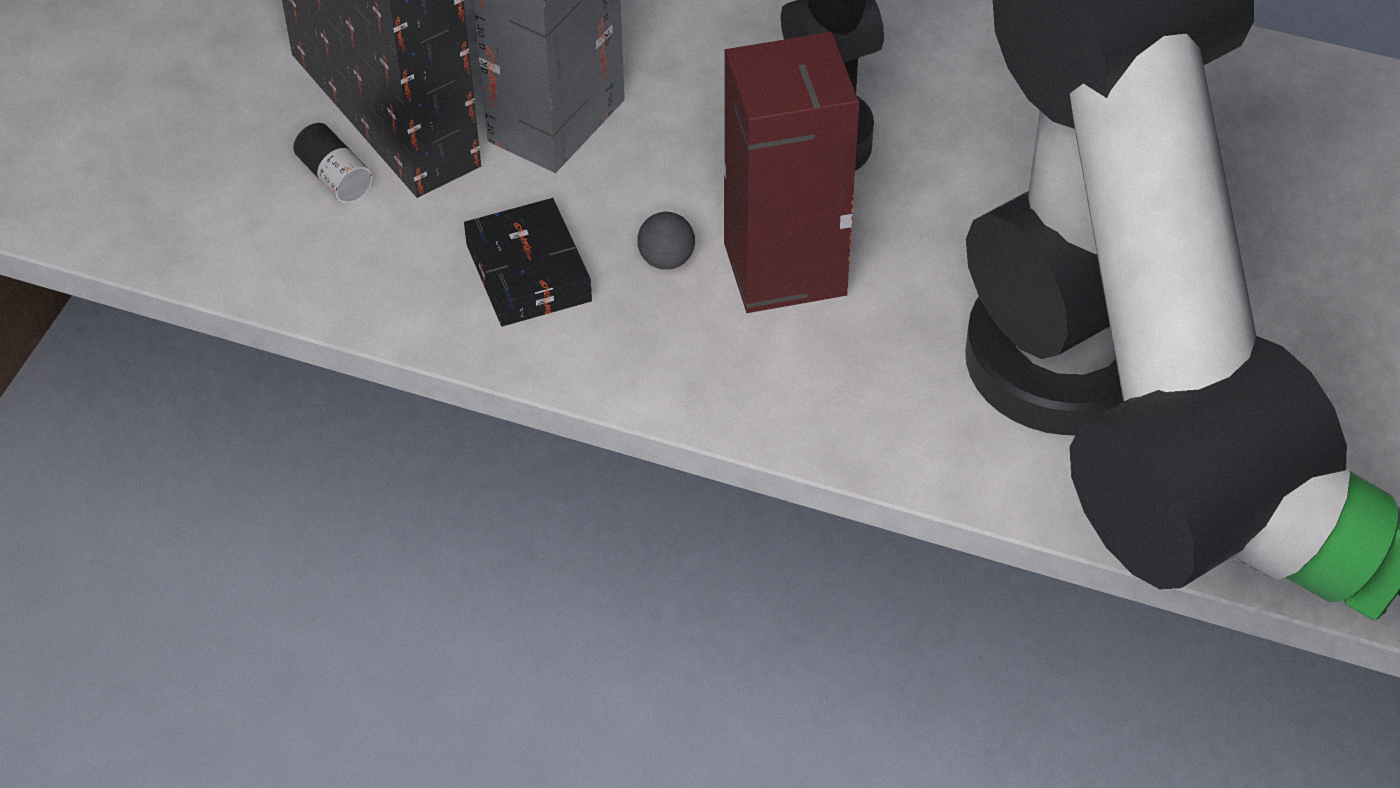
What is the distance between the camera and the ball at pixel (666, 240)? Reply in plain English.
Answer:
1.79 metres.
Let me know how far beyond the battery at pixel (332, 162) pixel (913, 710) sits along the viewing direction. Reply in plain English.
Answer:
Close to 0.54 metres.
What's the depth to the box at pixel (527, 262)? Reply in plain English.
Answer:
The depth is 1.79 metres.
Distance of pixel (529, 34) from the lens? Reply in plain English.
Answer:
That's 1.78 metres.
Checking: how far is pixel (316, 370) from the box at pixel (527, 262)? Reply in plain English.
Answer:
I'd say 0.92 metres.
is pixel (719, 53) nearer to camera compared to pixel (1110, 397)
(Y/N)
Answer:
N
